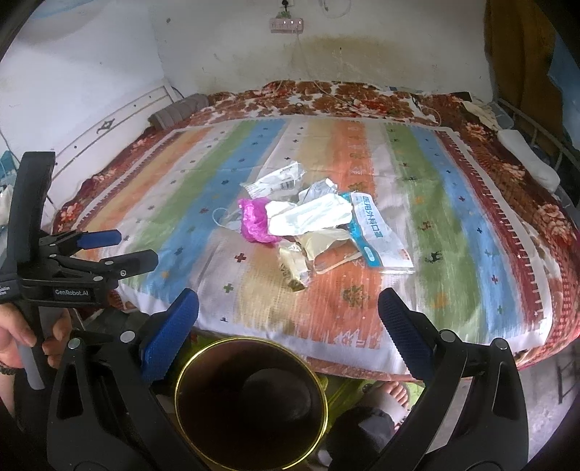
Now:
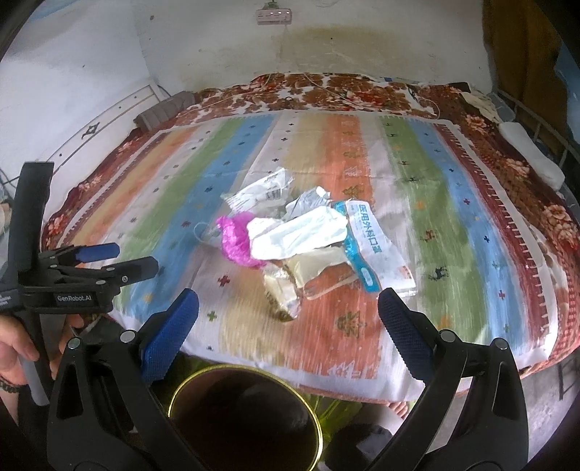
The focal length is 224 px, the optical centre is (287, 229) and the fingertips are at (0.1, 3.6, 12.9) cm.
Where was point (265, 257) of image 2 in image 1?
[280, 233]
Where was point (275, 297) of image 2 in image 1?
[289, 268]
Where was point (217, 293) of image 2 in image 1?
[233, 269]
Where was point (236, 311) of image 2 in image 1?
[251, 283]
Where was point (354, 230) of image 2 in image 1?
[358, 217]
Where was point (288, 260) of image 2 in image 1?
[301, 237]
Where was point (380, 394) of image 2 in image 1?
[383, 366]
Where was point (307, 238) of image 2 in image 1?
[317, 219]
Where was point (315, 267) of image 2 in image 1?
[324, 242]
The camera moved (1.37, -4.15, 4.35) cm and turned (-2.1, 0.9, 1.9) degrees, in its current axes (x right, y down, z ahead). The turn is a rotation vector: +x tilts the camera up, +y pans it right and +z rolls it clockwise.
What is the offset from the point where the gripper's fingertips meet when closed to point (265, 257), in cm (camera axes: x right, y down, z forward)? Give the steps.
Match in image 1: (280, 233)
Lens distortion: small
Without the rotation = (280, 233) rotated by (2.1, -0.9, -1.9) degrees = (276, 225)
Shift in y = 225 - 257 = -32 px
Pixels from centre = 225 - 229 = -4 px
Depth = (focal length · move down - pixels from centre · move ahead) / shift = (224 · (-4.15) - (-4) · 4.35) / (-32) = (-929.6 - (-17.4)) / (-32) = -912.2 / (-32) = 28.5 cm
Right of the camera = (x - centre x) · depth / focal length = (265 - 287) · 28.5 / 224 = -2.8 cm
Down from the camera = (y - centre y) · depth / focal length = (257 - 229) · 28.5 / 224 = 3.6 cm
Offset = (right, down, depth) - fingertips = (-2.8, 3.6, 28.5) - (0.1, 3.6, 12.9) = (-2.9, 0.0, 15.6) cm
Between the fingers? no
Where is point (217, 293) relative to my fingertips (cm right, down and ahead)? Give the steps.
Match in image 1: (233, 269)
Lens distortion: too large to triangulate
Depth by eye ≈ 31.5 cm
Right of the camera ≈ -10.6 cm
Down from the camera ≈ 9.7 cm
Offset = (right, down, depth) - fingertips = (-10.6, 9.7, 31.5) - (0.1, 3.6, 12.9) = (-10.7, 6.1, 18.6) cm
Between the fingers? no
